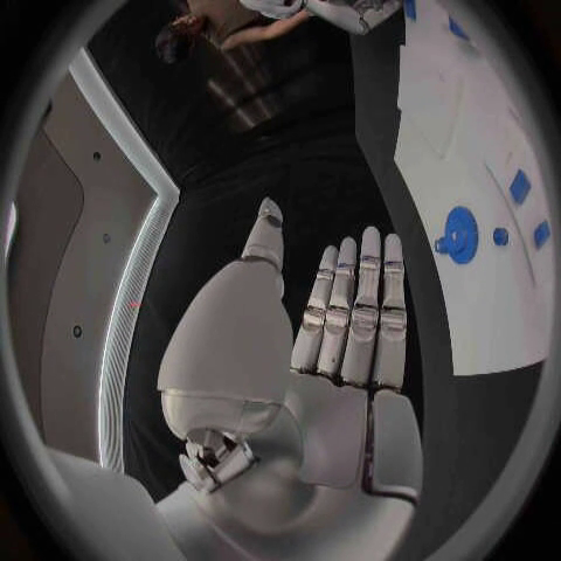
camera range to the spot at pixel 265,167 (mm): 1048
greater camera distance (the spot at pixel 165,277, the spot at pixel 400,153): spot at pixel 165,277
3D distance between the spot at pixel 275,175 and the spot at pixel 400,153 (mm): 874
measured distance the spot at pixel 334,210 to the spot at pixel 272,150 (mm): 734
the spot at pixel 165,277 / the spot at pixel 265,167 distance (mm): 1069
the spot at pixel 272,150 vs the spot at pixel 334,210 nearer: spot at pixel 334,210
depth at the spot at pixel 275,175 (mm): 979
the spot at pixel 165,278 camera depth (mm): 1102
